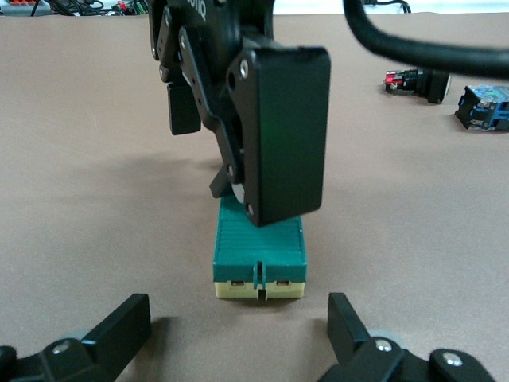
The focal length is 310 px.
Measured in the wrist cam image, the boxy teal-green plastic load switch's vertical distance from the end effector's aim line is 3.4 cm up.
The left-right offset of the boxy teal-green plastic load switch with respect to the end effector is 1.1 cm right.
